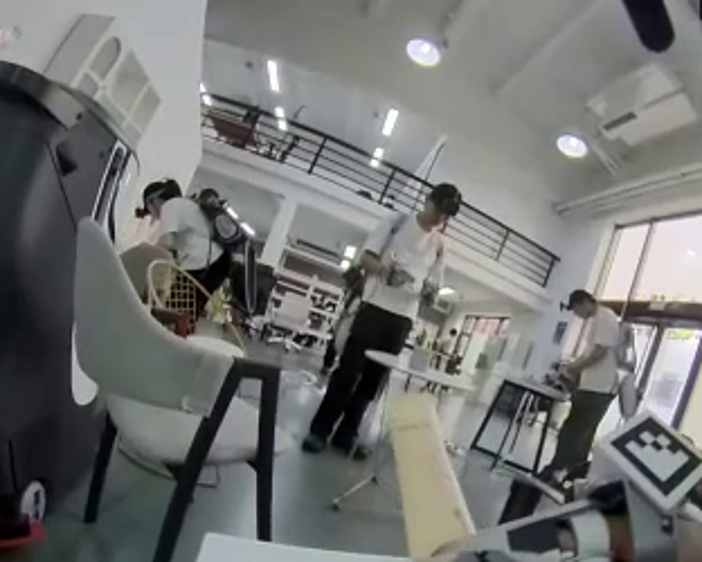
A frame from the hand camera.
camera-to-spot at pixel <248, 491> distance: 1.2 meters.
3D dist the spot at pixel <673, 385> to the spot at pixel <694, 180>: 3.1 meters.
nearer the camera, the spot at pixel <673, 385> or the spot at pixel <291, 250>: The spot at pixel <673, 385>.
